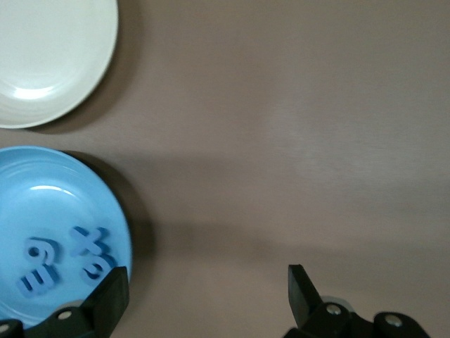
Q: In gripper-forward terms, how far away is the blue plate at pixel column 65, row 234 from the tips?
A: Around 106 millimeters forward.
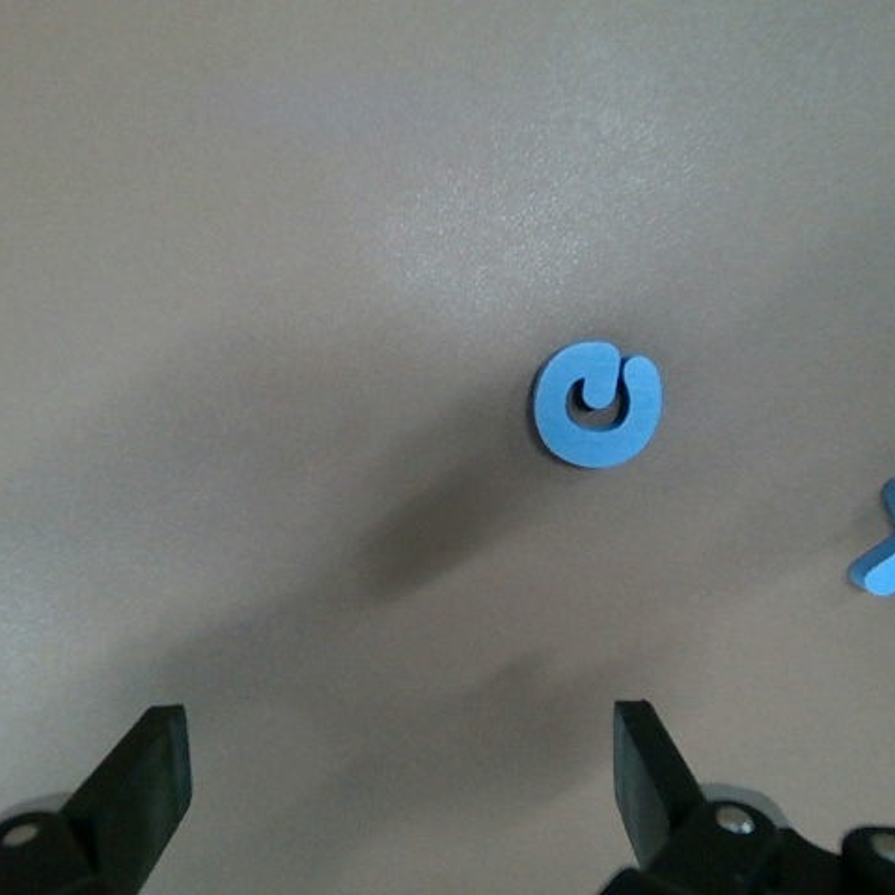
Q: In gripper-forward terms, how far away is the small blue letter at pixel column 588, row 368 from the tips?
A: Around 23 millimeters forward.
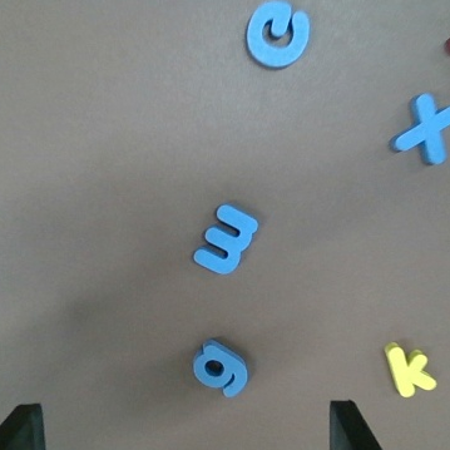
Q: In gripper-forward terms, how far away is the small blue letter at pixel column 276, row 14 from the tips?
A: Around 100 millimeters forward.
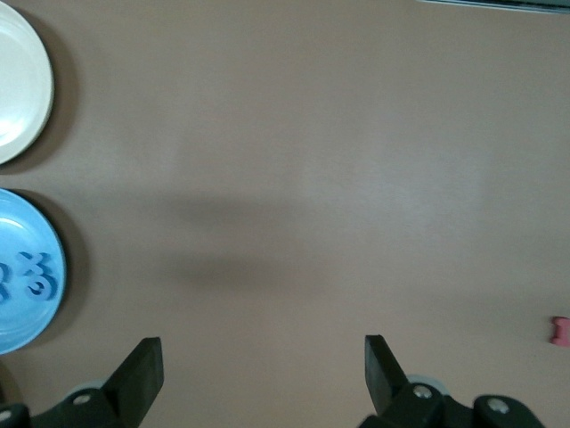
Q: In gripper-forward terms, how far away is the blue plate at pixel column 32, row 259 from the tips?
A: Around 241 millimeters forward.
